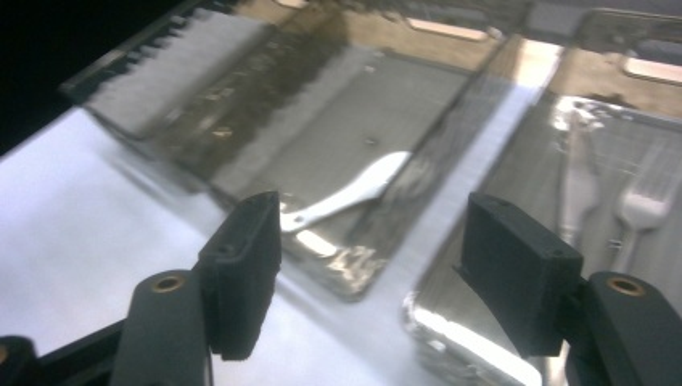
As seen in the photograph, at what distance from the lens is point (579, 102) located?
0.292m

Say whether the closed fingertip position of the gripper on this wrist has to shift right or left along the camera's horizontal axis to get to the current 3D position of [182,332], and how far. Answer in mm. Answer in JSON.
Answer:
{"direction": "left", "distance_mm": 33}

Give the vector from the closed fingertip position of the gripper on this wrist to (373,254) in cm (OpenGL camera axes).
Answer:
(1.2, -3.2, -10.7)

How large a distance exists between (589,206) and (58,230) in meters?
0.453

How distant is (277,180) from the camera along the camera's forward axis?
31.1cm

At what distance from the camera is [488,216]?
8.6 centimetres

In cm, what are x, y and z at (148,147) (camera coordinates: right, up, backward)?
(-14.9, 3.6, -27.0)

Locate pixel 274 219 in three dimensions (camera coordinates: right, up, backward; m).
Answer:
(-0.017, -0.007, -0.089)

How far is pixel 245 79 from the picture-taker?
0.312 m

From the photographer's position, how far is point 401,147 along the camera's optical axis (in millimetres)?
304

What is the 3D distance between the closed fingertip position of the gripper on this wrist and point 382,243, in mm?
113

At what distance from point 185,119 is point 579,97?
0.330m

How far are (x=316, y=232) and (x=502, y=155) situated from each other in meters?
0.143

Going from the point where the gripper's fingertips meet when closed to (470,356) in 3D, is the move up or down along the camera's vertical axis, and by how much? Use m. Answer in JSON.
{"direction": "down", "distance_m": 0.058}

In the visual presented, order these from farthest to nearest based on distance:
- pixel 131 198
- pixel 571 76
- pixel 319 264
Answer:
pixel 131 198, pixel 571 76, pixel 319 264

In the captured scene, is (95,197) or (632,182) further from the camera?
(95,197)

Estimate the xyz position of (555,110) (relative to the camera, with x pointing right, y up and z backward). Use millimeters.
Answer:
(182, 70, -293)

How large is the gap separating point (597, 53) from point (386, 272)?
23.1cm

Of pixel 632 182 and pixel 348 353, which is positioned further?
pixel 632 182

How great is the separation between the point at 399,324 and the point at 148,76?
1.211 feet

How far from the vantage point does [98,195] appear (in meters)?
0.351

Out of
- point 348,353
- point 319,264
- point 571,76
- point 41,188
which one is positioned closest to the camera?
point 319,264

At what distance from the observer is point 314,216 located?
0.902 feet

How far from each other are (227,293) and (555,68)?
0.830ft

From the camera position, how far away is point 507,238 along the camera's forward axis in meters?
0.079

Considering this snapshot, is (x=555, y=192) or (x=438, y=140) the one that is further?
(x=555, y=192)

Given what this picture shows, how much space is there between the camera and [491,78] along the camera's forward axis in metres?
0.256
